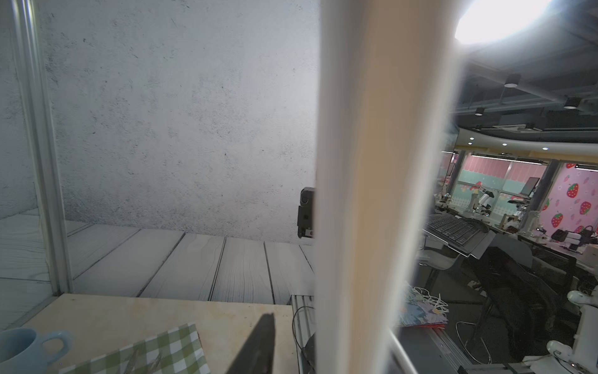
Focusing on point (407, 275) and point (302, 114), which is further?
point (302, 114)

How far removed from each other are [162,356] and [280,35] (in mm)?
817

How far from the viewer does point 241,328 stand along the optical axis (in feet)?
2.028

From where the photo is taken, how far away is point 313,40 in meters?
0.602

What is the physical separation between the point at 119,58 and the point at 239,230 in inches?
20.37

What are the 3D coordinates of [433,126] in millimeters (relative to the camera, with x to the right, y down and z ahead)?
(39, -16, 60)

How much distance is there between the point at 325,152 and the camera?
71 mm

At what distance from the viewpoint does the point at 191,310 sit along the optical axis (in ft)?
2.124

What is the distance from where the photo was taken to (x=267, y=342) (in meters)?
0.076

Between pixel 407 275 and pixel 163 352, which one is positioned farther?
pixel 163 352

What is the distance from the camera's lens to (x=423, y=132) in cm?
6.1

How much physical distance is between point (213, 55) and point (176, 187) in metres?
0.360

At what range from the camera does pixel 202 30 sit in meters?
0.559

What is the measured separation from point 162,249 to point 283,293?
0.433 m

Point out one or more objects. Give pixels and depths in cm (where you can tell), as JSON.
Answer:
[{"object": "green checked cloth", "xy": [143, 354], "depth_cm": 49.5}, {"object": "blue mug", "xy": [16, 347]}, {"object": "blurred bag", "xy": [372, 193]}]

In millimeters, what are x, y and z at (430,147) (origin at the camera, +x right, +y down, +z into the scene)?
(39, -11, 61)

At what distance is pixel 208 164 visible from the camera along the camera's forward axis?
2.099 ft

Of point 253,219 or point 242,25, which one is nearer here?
point 242,25
